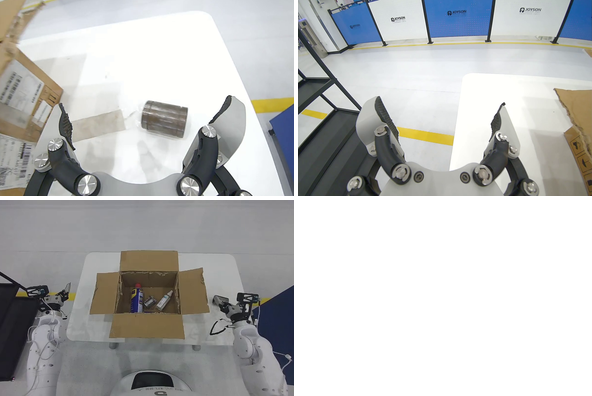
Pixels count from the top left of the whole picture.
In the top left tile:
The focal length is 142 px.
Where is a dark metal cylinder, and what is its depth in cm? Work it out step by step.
Position in the image: (164, 119)
Edge pixels: (141, 115), (185, 123)
Span in pixels = sqrt((185 - 141)^2 + (123 - 115)^2) = 45 px
Actual span ≈ 7.2 cm
Distance from the camera = focal length * actual span / span in pixels = 142 * 7.2 / 45 = 22.7 cm
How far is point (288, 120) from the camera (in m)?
0.618
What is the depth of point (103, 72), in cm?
37.2
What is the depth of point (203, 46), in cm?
35.0
